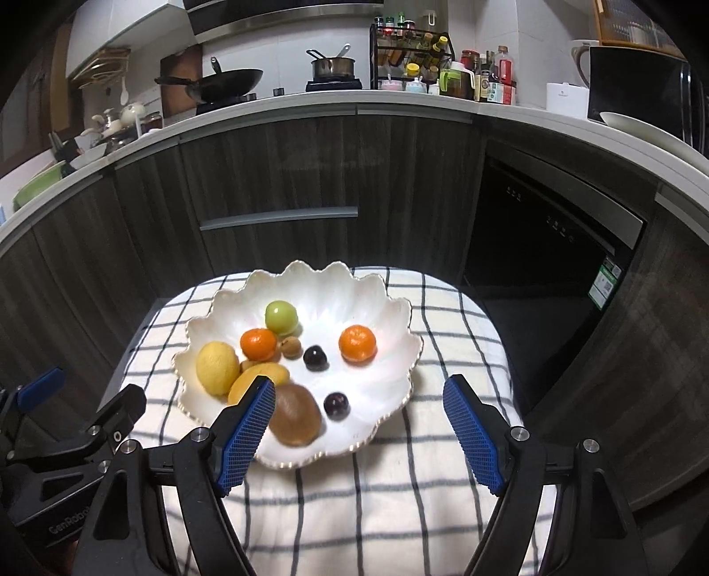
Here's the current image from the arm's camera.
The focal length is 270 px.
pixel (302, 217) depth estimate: 87.3 centimetres
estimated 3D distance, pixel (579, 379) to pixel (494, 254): 46.9 centimetres
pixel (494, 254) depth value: 74.6 centimetres
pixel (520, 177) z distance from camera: 53.5 centimetres
